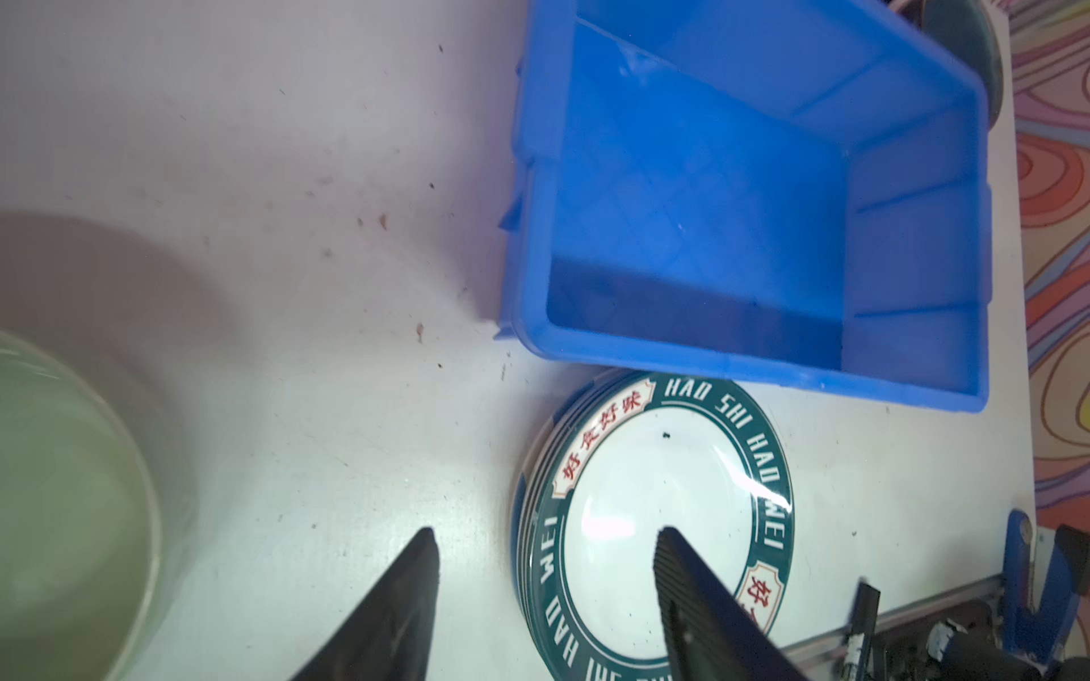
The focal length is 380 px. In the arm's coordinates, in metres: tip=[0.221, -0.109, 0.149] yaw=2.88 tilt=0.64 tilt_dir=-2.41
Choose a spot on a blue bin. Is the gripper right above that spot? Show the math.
Blue bin: pixel (747, 221)
Where the gripper would land: (451, 439)
Gap right in the image ≈ 0.239 m
Gap up in the image ≈ 0.153 m
Image right, in the arm's axes = (cos(yaw), sin(yaw)) = (cos(2.88), sin(2.88)) = (-0.966, 0.259)
Image up, in the arm's axes = (-sin(yaw), cos(yaw)) = (-0.259, -0.966)
Move = gap right · image right + gap up · image up = 0.239 · (-0.966, 0.259) + 0.153 · (-0.259, -0.966) = (-0.271, -0.086) m
New position = tip + move = (0.221, -0.109) + (-0.271, -0.086) = (-0.050, -0.195) m
Length of the move = √((-0.271)² + (-0.086)²) = 0.284 m
Lined up (within 0.02 m)? 0.284 ≥ 0.02, so no
